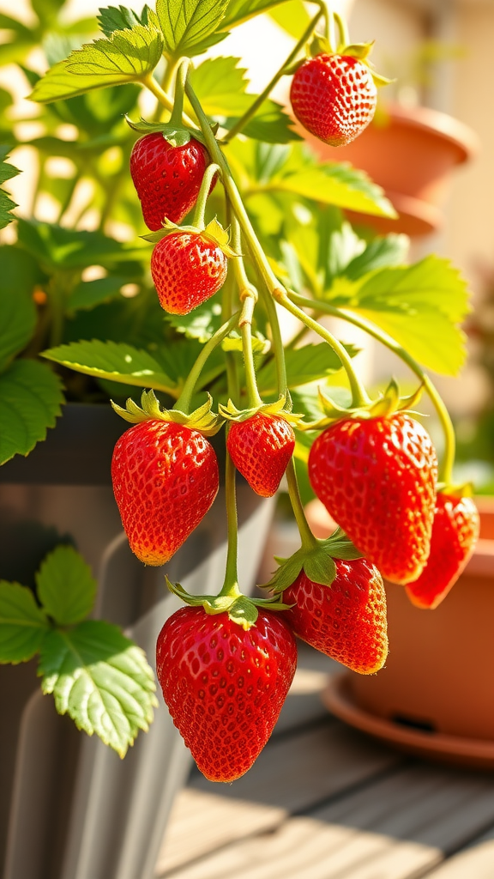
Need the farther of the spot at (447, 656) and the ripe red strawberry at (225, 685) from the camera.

spot at (447, 656)

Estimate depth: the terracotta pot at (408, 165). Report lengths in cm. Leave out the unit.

75.9

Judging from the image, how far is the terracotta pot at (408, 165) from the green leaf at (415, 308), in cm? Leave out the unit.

36.7

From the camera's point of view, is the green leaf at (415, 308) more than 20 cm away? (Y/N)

Y

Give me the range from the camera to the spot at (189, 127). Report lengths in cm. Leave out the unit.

32.4

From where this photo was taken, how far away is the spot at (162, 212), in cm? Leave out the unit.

32.2

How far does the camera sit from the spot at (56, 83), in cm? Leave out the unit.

32.8

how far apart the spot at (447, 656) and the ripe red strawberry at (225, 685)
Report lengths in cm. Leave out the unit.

27.5

